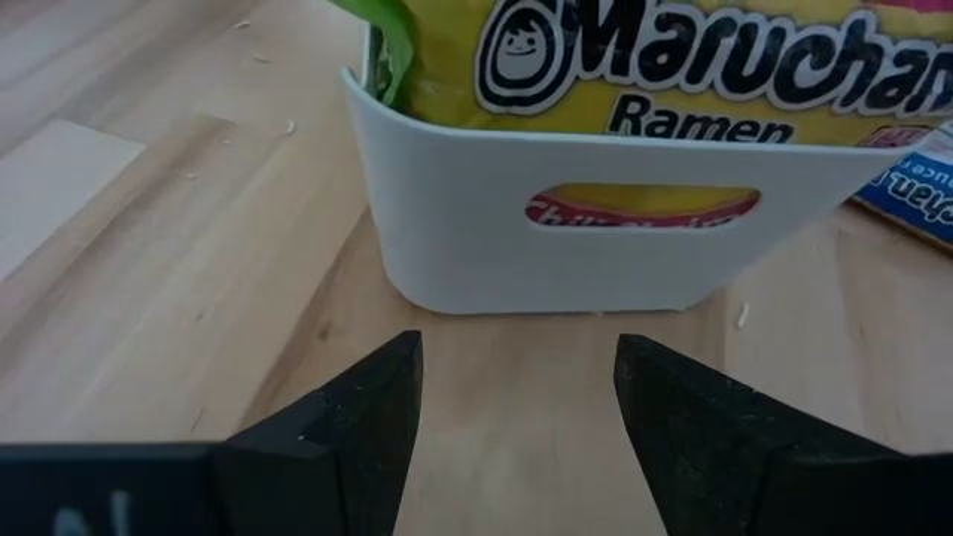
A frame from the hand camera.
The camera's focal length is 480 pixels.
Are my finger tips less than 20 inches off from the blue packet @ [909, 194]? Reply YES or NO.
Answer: YES.
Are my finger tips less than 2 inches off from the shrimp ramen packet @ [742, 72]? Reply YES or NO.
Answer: NO.
